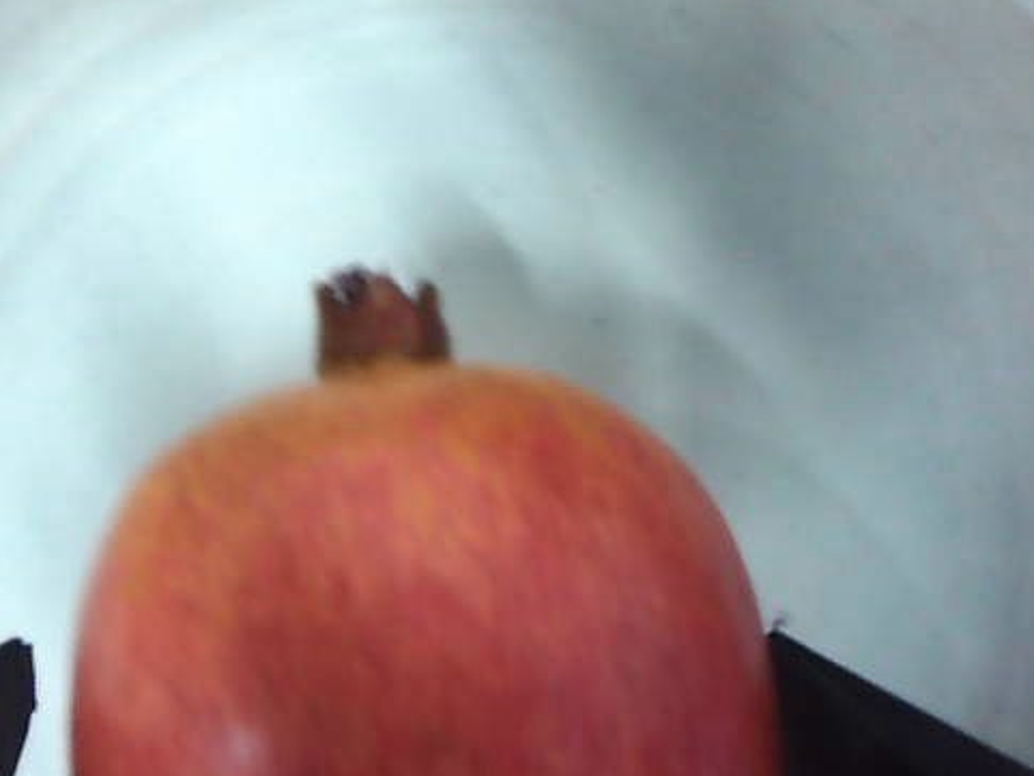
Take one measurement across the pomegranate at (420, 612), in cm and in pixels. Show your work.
Physical size ≈ 6.6 cm
Opposite edges: (84, 612), (755, 612)
Size in pixels = 755 - 84 = 671 px
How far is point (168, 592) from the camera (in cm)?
8.5
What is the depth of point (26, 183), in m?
0.150
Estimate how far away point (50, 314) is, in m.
0.150
